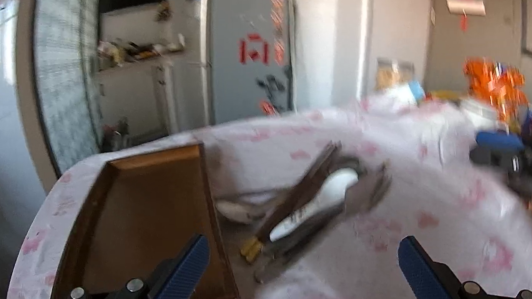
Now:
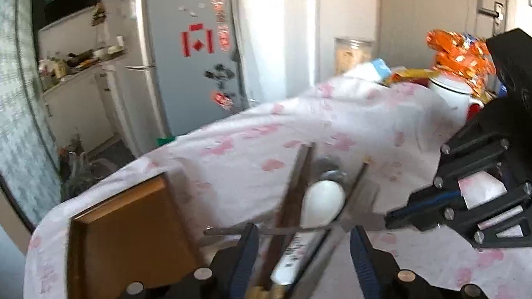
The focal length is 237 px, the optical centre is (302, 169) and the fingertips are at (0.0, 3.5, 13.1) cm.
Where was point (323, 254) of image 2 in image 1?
[326, 228]
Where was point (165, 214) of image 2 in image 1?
[194, 172]
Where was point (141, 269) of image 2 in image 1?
[158, 210]
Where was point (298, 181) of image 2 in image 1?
[318, 168]
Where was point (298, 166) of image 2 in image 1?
[322, 158]
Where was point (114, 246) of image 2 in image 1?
[140, 189]
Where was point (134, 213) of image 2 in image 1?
[167, 168]
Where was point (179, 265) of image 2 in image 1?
[196, 211]
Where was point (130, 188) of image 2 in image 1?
[167, 150]
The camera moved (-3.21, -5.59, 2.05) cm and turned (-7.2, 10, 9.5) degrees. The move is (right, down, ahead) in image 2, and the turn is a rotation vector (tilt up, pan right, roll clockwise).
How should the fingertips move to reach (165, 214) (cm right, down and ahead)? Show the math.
Match in image 1: (194, 172)
Lens distortion: too large to triangulate
Estimated depth ≈ 24.9 cm
Right of the camera ≈ -16.6 cm
Down from the camera ≈ 5.5 cm
Offset = (right, down, depth) - fingertips = (-16.6, 5.5, 24.9) - (0.0, 3.5, 13.1) = (-16.6, 2.0, 11.8) cm
Would the fingertips close on that exact spot? no
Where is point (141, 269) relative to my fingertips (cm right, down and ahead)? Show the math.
Match in image 1: (158, 210)
Lens distortion: too large to triangulate
Estimated depth ≈ 18.7 cm
Right of the camera ≈ -16.6 cm
Down from the camera ≈ 10.5 cm
Offset = (right, down, depth) - fingertips = (-16.6, 10.5, 18.7) - (0.0, 3.5, 13.1) = (-16.6, 7.0, 5.6) cm
Would the fingertips close on that exact spot? no
